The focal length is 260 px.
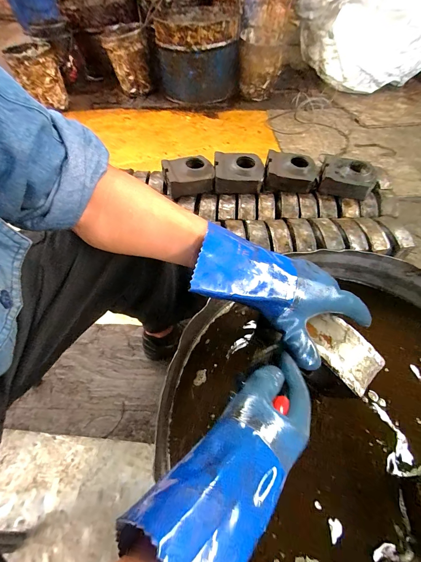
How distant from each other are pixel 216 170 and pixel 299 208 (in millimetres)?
347

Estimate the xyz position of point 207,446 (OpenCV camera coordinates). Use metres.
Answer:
(-0.002, 0.125, 0.198)

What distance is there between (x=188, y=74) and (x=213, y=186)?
4.507ft

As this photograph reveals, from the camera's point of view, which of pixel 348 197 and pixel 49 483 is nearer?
pixel 49 483

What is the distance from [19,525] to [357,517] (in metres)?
0.703

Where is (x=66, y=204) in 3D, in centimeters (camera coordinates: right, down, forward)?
(-15.2, -8.1, 27.8)

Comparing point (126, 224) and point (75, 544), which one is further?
point (75, 544)

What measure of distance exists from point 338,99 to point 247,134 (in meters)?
0.980

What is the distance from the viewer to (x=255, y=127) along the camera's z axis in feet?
5.927

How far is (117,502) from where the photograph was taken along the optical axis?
0.594 meters

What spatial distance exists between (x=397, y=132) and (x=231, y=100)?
48.75 inches

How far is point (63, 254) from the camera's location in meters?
0.364

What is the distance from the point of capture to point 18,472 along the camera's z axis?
64.1 cm

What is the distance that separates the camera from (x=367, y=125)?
183.2 centimetres

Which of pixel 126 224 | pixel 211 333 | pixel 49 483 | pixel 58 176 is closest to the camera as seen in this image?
pixel 58 176

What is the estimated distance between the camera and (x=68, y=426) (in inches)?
27.35

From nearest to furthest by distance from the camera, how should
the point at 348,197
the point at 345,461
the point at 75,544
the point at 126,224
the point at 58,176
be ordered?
the point at 58,176, the point at 126,224, the point at 345,461, the point at 75,544, the point at 348,197

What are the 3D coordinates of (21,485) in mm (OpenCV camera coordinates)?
(-451, 489, 628)

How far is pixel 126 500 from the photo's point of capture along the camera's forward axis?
59.1 cm

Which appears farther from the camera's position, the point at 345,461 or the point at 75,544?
the point at 75,544

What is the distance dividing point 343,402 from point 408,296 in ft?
0.892

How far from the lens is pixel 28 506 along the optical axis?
60.5 centimetres

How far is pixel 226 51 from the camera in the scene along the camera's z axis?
1801 millimetres
